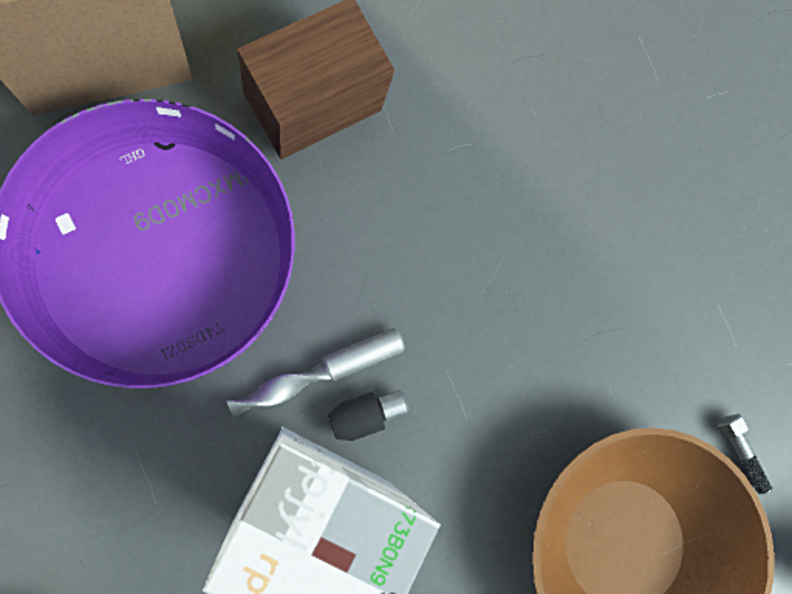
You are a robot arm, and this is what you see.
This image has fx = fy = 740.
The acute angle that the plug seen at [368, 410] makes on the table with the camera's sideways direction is 19 degrees.
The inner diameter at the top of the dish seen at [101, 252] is 4.8 inches.
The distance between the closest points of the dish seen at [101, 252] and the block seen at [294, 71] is 0.5 inches.
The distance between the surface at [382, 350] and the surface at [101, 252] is 5.5 inches.
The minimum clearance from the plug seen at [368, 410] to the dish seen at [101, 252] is 1.9 inches.
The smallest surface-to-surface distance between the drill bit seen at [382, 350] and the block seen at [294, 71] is 3.9 inches.
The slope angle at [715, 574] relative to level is 47 degrees.
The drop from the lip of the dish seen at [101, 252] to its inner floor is 1.5 inches.
